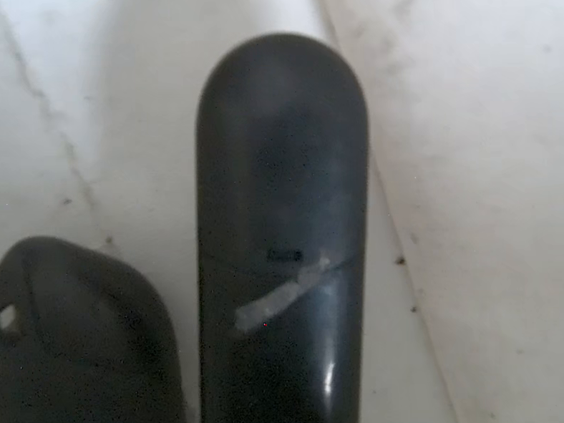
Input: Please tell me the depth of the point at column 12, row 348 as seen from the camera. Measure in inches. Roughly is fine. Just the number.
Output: 3
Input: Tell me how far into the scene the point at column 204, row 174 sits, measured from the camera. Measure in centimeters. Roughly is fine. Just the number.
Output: 7
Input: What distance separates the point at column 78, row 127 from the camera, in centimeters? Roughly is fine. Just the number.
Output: 10
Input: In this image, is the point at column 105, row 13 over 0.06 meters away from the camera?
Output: Yes
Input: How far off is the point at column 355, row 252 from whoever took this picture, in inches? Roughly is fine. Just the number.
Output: 3
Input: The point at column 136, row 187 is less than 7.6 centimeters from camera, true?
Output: No
